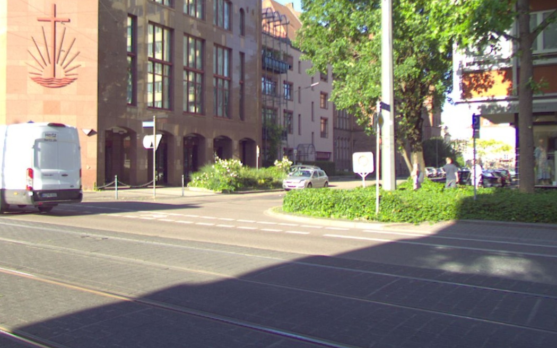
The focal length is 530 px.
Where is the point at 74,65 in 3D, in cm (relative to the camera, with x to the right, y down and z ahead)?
(-1117, -578, 2749)

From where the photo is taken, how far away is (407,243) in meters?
11.2

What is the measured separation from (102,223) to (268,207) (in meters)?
9.75

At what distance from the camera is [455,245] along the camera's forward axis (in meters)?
11.1

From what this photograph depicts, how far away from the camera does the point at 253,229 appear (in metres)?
13.1

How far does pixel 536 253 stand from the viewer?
34.0 feet

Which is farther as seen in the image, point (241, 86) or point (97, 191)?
point (241, 86)

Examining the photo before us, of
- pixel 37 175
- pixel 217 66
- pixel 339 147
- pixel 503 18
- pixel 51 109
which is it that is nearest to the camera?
pixel 37 175

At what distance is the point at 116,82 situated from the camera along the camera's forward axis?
97.3 feet

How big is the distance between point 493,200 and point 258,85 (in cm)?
3106

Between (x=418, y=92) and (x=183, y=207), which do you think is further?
(x=418, y=92)

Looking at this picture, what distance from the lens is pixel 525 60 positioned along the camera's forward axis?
2188 cm

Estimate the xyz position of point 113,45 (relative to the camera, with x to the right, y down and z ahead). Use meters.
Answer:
(-9.51, -7.24, 29.31)

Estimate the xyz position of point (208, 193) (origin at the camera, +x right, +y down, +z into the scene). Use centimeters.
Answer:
(-392, 108, 2935)

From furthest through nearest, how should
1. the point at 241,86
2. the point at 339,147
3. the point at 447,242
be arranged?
1. the point at 339,147
2. the point at 241,86
3. the point at 447,242

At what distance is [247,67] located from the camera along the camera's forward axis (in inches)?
1700

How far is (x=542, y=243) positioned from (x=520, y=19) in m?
8.56

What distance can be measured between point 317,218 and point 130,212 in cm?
607

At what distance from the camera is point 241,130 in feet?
139

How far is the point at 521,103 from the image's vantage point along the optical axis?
72.6 feet

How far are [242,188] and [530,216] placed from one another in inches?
719

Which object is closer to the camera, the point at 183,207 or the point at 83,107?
the point at 183,207

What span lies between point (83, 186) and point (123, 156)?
67.2 ft
